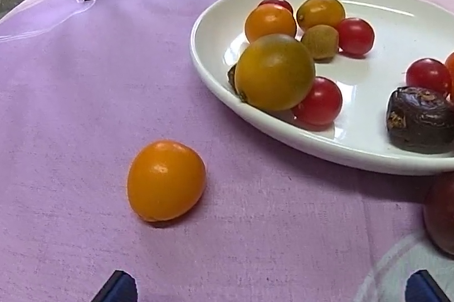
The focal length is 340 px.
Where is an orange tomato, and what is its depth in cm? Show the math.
Location: (168, 175)
Edges: (166, 140), (166, 221)
Span in pixels = 221 − 140 = 81 px
Actual span ≈ 3.6 cm
Distance from the camera = focal length × actual span / span in pixels = 340 × 3.6 / 81 = 15.1 cm
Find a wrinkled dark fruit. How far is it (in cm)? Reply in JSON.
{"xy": [419, 115], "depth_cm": 16.8}
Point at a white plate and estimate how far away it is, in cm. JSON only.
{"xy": [413, 29], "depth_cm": 28.4}
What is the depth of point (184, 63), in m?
0.239
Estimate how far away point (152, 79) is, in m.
0.226
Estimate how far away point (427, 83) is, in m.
0.194
